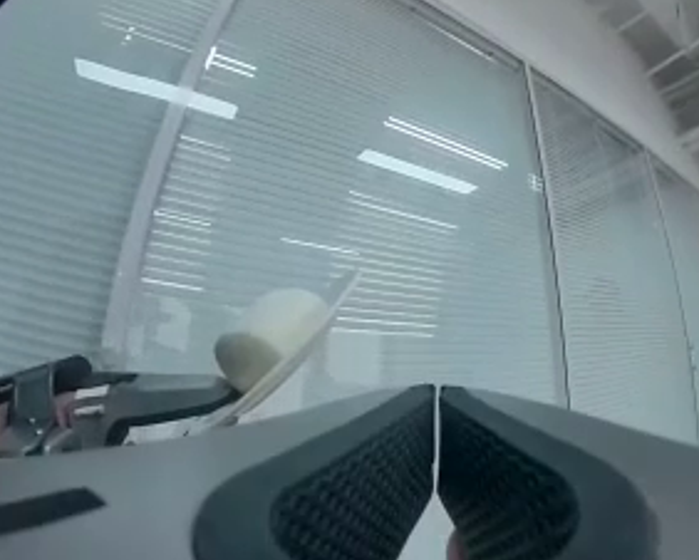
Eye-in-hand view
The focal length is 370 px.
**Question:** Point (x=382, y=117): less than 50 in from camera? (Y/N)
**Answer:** Y

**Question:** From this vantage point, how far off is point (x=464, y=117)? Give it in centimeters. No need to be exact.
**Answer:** 104 cm, roughly.

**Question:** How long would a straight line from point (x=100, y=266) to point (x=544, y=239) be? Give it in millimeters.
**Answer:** Approximately 1145 mm.

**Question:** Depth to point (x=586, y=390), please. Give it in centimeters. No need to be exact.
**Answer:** Its depth is about 102 cm.

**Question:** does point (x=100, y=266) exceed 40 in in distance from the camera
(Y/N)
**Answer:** N

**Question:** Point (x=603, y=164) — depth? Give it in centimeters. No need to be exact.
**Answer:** Maybe 136 cm.

